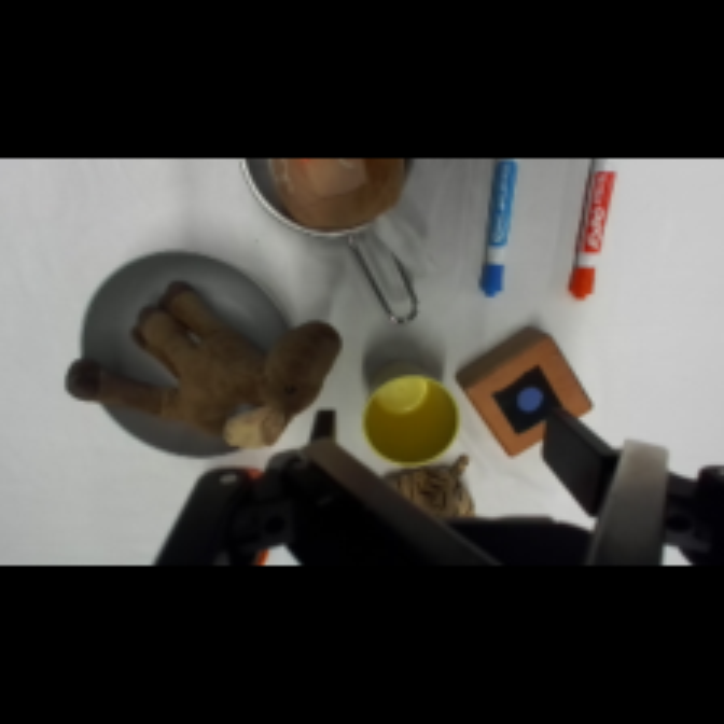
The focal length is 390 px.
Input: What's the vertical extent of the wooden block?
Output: Approximately 3.7 cm
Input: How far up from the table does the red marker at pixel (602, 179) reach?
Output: Approximately 1.5 cm
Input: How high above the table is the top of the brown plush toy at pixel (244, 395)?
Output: Approximately 13.7 cm
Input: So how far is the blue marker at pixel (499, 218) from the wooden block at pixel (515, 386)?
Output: Approximately 15.0 cm
